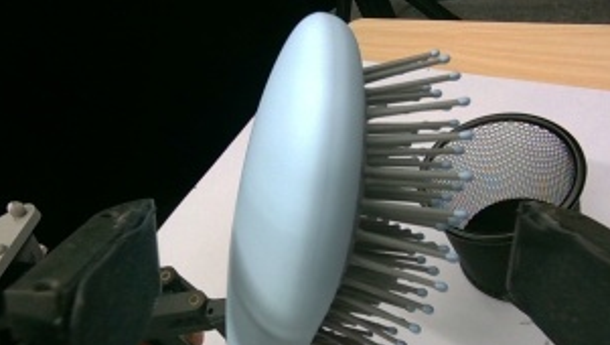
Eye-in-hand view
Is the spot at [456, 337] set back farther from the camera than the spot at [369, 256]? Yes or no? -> yes
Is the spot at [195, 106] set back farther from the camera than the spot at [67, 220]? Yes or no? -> yes
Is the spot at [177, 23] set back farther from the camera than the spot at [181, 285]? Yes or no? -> yes
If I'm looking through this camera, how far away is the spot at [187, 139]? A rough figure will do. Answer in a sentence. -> The spot at [187, 139] has a depth from the camera of 1333 millimetres.
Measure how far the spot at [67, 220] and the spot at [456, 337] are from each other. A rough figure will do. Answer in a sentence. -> The actual distance between the spot at [67, 220] and the spot at [456, 337] is close to 1079 millimetres.
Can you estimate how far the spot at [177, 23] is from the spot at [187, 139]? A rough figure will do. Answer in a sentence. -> Between the spot at [187, 139] and the spot at [177, 23], the distance is 328 millimetres.
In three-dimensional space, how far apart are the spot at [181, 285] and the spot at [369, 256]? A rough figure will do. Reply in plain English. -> Straight-line distance, the spot at [181, 285] to the spot at [369, 256]: 119 millimetres.
